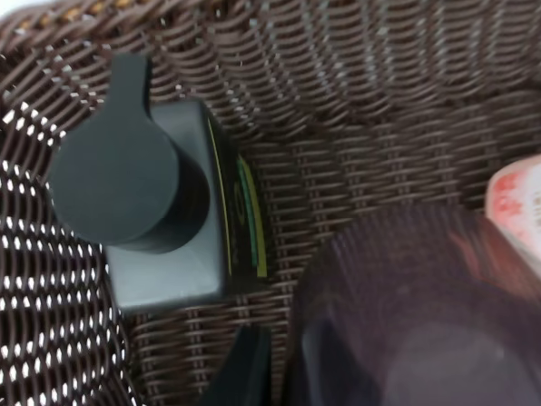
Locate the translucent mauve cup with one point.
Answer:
[417, 322]

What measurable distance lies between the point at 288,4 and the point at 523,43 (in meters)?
0.099

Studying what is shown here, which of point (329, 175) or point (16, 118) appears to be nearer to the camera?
point (16, 118)

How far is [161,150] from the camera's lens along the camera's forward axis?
0.428 feet

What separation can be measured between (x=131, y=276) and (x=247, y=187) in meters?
0.076

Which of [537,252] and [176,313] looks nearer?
[537,252]

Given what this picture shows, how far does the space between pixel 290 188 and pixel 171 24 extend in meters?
0.093

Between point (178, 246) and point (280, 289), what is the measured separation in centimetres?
10.8

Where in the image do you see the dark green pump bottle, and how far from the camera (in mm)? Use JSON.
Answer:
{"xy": [177, 217], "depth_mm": 137}

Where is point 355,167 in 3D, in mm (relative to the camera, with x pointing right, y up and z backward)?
(40, 17, -258)

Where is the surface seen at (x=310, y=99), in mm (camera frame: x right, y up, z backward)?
(18, 46, -248)

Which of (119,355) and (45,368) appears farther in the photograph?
(119,355)

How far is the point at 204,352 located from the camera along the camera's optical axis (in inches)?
10.25

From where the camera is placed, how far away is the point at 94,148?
133 millimetres

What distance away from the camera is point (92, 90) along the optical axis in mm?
239

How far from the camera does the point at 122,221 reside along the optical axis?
0.129 metres

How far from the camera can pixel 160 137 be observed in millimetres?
131

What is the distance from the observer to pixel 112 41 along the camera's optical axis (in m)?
0.213

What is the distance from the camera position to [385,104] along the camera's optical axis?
0.252m
